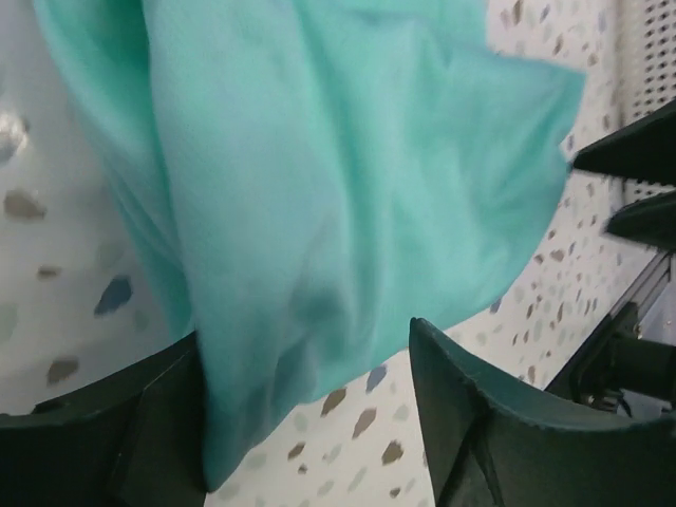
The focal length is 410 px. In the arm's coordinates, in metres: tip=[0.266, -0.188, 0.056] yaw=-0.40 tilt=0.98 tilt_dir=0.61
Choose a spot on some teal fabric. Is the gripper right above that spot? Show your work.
Teal fabric: at (334, 171)
Going straight down, the gripper lands at: (307, 320)
Gap right in the image ≈ 0.012 m
Gap up in the image ≈ 0.056 m
Image right, in the arm's axes = (cos(yaw), sin(yaw)) = (cos(-0.40), sin(-0.40)) = (0.921, -0.389)
Image up, in the arm's axes = (-sin(yaw), cos(yaw)) = (0.389, 0.921)
Move = gap right × image right + gap up × image up = 0.012 × (0.921, -0.389) + 0.056 × (0.389, 0.921) = (0.033, 0.047) m
New position = tip + move = (0.266, -0.188) + (0.033, 0.047) = (0.299, -0.141) m
Length of the move = √(0.033² + 0.047²) = 0.057 m
Lined up (within 0.02 m)? 0.057 ≥ 0.02, so no
